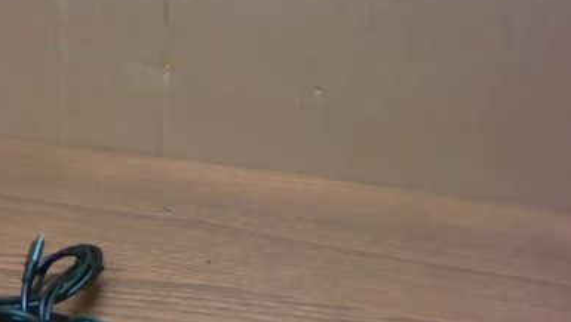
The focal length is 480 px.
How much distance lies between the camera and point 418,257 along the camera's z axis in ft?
1.615

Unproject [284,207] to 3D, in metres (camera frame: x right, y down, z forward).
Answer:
(-0.004, 0.052, 0.553)

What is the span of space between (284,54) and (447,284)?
0.311 meters

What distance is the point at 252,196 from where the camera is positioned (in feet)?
1.856

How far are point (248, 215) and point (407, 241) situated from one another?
6.52 inches

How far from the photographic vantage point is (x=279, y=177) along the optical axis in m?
0.624

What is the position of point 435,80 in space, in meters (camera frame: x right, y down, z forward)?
(0.170, -0.093, 0.596)

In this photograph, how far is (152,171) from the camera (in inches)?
23.25

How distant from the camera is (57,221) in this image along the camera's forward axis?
45.6 centimetres

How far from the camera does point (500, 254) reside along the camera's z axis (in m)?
0.521

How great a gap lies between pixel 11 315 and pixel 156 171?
0.332 meters

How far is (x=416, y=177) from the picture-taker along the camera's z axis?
63.8cm

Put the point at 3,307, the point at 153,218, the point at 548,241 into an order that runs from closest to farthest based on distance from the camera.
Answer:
1. the point at 3,307
2. the point at 153,218
3. the point at 548,241

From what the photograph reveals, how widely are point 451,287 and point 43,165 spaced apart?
477mm

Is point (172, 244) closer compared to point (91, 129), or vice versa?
point (172, 244)

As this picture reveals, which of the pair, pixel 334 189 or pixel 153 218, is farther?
pixel 334 189

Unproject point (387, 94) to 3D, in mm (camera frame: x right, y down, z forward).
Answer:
(119, -79, 603)

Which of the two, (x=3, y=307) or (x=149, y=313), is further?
(x=149, y=313)

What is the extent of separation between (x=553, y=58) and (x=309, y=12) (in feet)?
0.896

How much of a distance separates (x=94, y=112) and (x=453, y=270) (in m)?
0.469

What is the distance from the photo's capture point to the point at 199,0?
1.870ft

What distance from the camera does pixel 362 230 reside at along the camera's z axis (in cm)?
52.7

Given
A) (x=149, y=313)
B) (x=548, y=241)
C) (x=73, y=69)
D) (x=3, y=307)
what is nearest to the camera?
(x=3, y=307)
